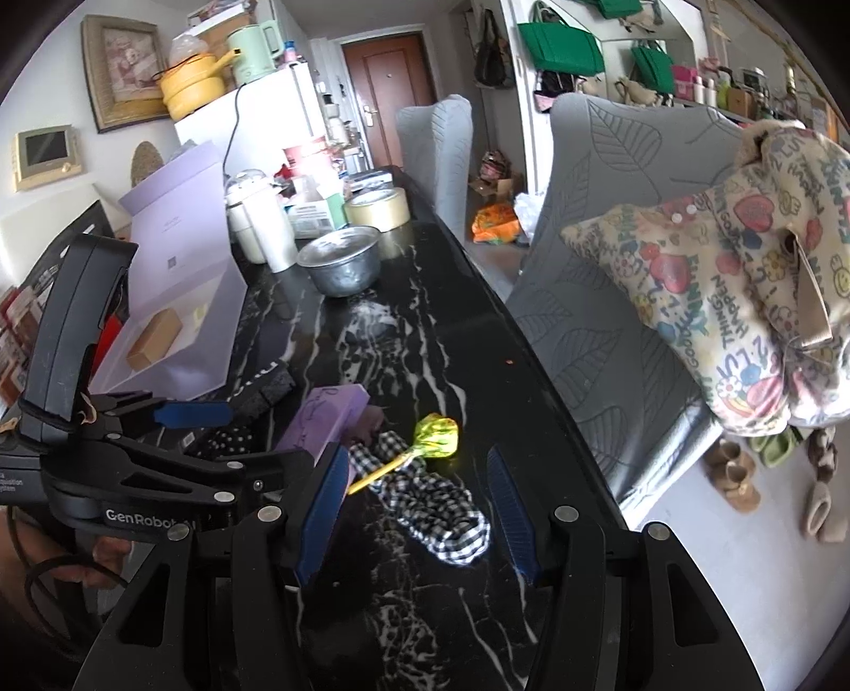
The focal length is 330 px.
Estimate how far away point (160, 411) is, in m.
0.150
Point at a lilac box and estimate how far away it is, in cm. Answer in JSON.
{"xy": [184, 267], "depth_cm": 39.9}
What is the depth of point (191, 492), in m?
0.090
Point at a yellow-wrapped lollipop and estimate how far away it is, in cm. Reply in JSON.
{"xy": [435, 437], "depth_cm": 18.3}
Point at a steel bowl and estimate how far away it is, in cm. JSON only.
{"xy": [343, 260], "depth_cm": 30.6}
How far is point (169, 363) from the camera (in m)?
0.253
